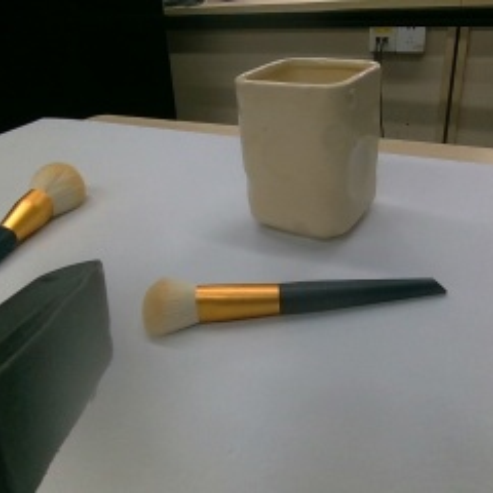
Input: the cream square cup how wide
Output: My estimate is 9.4 centimetres.
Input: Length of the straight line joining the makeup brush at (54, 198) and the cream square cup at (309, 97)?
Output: 23.6 centimetres or so.
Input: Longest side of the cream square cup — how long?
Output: My estimate is 13.4 centimetres.
